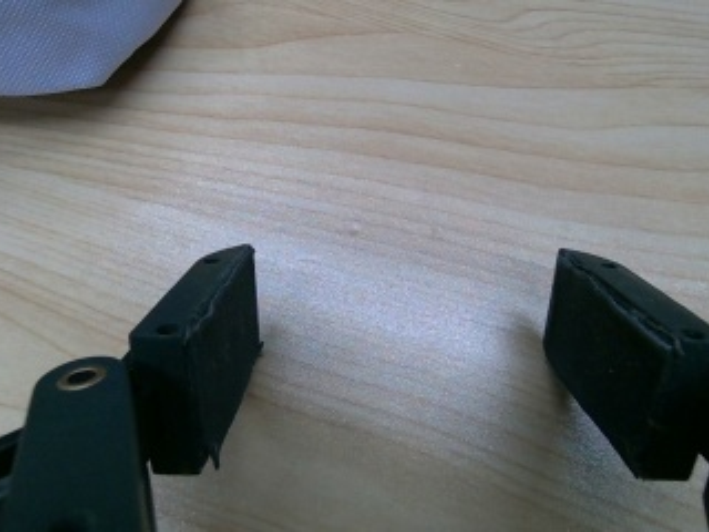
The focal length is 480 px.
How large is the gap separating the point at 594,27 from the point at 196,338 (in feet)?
0.526

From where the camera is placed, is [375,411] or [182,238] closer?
[375,411]

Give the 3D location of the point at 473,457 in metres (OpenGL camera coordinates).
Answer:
(0.023, -0.037, -0.092)

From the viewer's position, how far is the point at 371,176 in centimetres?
12.6

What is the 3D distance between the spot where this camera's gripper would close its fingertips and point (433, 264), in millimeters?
12

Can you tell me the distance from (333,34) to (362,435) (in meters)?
0.124

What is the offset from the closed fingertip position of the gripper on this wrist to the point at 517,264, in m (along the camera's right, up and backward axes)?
(0.028, 0.009, 0.000)

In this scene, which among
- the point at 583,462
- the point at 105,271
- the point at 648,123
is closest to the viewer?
the point at 583,462

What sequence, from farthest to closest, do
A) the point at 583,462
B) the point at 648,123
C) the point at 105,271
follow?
1. the point at 648,123
2. the point at 105,271
3. the point at 583,462

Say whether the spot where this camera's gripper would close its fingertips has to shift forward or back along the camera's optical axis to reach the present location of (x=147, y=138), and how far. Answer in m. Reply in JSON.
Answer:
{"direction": "forward", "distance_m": 0.021}

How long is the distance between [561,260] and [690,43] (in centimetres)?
11.8

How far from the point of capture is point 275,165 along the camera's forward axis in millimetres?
128

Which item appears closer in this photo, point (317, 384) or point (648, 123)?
point (317, 384)

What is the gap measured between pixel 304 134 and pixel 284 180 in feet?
0.055

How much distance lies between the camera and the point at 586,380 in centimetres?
7.8

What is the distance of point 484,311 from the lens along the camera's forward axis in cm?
10.7

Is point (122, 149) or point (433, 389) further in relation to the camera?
point (122, 149)

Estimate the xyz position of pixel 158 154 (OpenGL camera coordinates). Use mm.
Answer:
(-53, 30, -131)

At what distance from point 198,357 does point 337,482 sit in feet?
0.138

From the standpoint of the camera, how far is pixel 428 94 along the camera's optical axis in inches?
5.52

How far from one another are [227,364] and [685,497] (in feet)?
0.285

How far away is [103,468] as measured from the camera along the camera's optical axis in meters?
0.047

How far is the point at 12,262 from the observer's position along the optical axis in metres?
0.115

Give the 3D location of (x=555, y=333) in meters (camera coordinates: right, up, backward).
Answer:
(0.039, -0.013, -0.093)

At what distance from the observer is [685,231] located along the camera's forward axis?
117 millimetres

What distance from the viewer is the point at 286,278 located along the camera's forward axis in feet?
0.366

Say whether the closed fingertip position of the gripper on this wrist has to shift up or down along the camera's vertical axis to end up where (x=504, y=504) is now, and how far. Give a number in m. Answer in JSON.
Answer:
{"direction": "down", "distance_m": 0.035}
